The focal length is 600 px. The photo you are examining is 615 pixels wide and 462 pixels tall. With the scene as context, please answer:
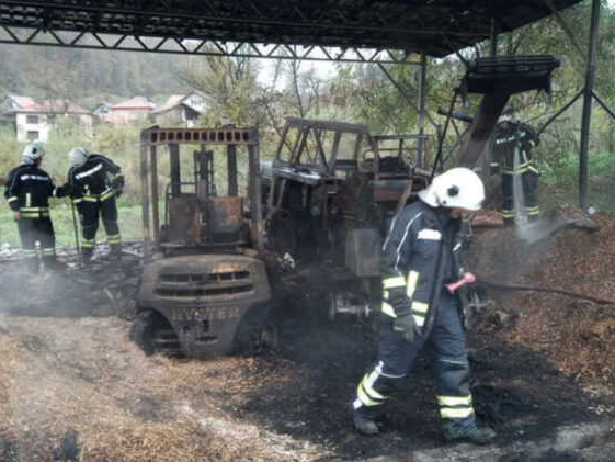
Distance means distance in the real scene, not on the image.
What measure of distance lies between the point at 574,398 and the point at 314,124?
16.2 ft

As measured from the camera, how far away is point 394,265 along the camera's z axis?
4232 mm

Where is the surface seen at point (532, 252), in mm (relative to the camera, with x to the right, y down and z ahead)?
(3002, 293, 8018)

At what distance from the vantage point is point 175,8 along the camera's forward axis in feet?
36.6

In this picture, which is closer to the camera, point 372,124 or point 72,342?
point 72,342

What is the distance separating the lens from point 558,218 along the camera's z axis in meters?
8.52

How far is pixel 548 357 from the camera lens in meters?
6.10

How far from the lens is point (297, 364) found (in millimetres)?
5922

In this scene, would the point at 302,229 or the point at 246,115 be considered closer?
the point at 302,229

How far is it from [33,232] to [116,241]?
1.30 meters

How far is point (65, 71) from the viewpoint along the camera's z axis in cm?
6093

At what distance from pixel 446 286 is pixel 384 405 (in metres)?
1.25

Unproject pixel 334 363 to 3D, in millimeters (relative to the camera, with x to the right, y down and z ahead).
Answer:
(273, 1319, 5979)

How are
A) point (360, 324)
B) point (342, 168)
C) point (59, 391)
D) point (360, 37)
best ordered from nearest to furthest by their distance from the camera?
point (59, 391) → point (360, 324) → point (342, 168) → point (360, 37)

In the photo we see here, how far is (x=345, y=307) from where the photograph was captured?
22.2ft

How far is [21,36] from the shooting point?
53.5 m

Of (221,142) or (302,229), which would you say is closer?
(221,142)

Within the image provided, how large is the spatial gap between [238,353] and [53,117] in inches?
1487

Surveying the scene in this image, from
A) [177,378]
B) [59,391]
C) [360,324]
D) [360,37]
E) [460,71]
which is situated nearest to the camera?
[59,391]

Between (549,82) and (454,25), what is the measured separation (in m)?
6.81

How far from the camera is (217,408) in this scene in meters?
4.91

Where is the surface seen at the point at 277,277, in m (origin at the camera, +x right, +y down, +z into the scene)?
(-0.34, 0.52, 6.84)

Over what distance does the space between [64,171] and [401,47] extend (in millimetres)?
15229
